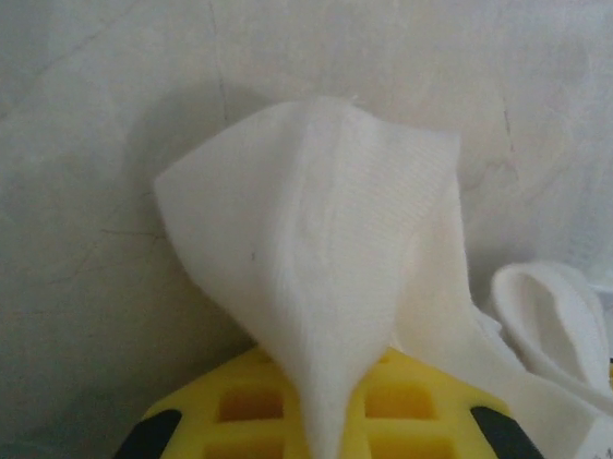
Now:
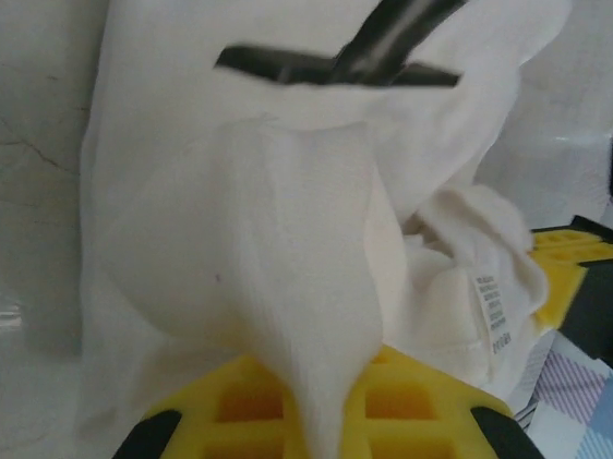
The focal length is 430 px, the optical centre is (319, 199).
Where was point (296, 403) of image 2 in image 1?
on the gripper
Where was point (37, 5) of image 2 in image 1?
out of view
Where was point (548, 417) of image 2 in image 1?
out of view
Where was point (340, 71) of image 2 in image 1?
out of view
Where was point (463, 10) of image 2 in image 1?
hidden
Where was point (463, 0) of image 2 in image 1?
hidden
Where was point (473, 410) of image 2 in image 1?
on the gripper
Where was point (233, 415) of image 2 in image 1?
on the gripper
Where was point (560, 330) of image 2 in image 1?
out of view
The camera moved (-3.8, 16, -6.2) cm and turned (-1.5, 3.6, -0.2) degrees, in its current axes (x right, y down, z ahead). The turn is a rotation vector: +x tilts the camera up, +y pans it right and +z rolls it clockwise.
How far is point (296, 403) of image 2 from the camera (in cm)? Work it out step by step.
Match in image 1: it moves with the camera, so can't triangulate
Depth ≈ 6.3 cm
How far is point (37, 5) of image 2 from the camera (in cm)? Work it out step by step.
Match in image 1: out of view, so can't triangulate
Depth ≈ 9.9 cm
